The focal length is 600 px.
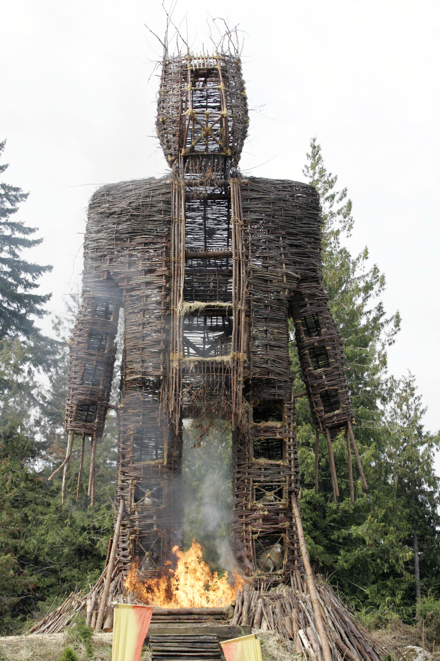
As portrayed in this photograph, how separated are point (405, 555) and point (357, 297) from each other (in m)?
7.75

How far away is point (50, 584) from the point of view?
15.7 m

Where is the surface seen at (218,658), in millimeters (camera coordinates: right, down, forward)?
(-21, 3921, 7133)

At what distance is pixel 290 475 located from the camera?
30.9 ft

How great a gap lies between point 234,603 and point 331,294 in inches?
458

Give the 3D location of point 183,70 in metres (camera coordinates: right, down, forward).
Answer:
(-0.68, -4.82, 11.05)

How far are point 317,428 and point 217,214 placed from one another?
170 inches

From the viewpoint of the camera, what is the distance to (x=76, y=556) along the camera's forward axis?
16250mm

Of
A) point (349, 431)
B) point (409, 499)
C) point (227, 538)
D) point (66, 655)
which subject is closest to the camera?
point (66, 655)

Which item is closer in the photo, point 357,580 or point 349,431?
point 349,431

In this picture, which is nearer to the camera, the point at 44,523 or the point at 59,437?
the point at 44,523

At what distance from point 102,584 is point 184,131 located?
768 centimetres

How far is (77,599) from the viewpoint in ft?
28.2

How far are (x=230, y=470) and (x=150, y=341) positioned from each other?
759cm

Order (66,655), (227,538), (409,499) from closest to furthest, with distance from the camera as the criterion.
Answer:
1. (66,655)
2. (227,538)
3. (409,499)

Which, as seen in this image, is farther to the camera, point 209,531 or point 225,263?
point 209,531

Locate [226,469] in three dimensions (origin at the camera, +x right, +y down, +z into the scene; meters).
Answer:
(0.19, 3.97, 17.05)

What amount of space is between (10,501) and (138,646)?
37.4ft

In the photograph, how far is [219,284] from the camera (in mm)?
10797

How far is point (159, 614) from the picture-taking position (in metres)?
8.04

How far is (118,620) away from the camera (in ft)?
19.3

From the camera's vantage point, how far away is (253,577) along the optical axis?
8.80 m

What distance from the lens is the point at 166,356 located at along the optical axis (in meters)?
9.72
